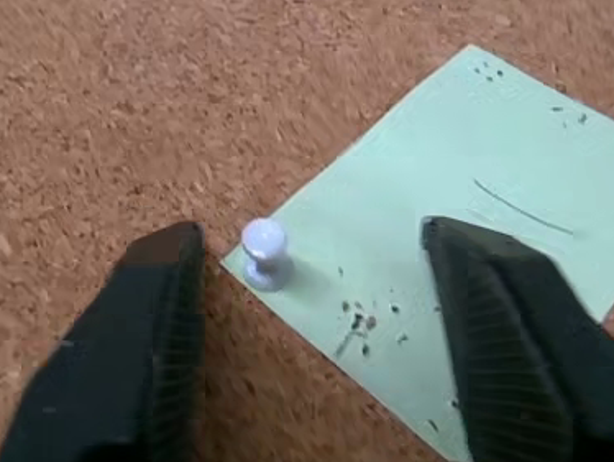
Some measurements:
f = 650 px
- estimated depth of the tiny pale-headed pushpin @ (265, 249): 9.3 cm
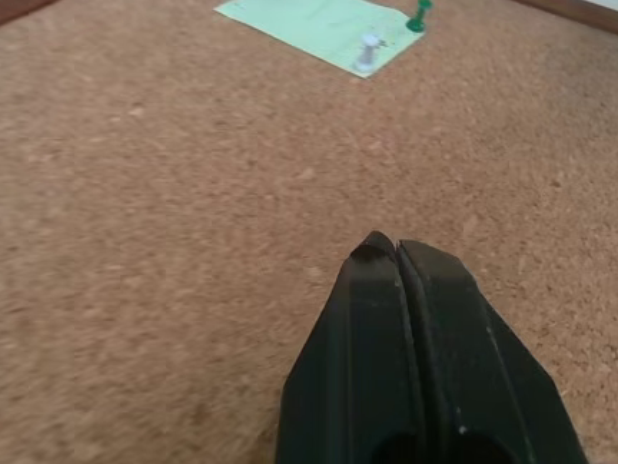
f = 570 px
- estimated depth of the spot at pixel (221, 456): 11.1 cm
